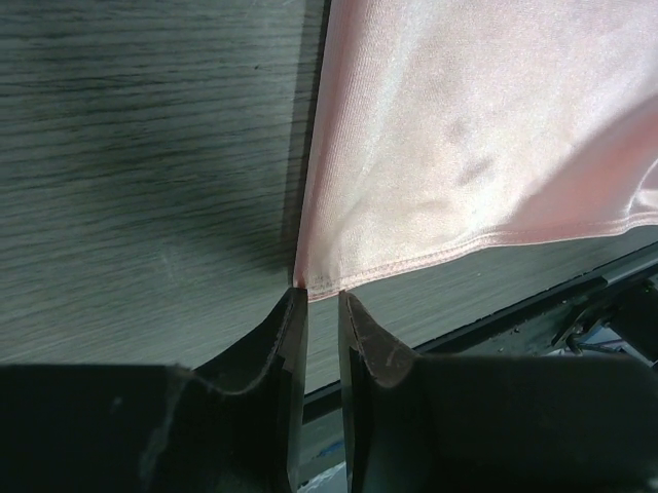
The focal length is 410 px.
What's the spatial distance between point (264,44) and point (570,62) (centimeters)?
Roughly 12.0 cm.

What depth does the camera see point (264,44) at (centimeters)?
The camera is 9.5 cm from point (264,44).

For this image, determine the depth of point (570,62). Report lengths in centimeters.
I'd say 14.9 cm.

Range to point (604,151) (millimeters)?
I'd estimate 207 mm.

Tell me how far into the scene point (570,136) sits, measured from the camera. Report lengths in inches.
Close to 7.2 in.

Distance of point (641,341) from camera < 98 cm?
Yes.

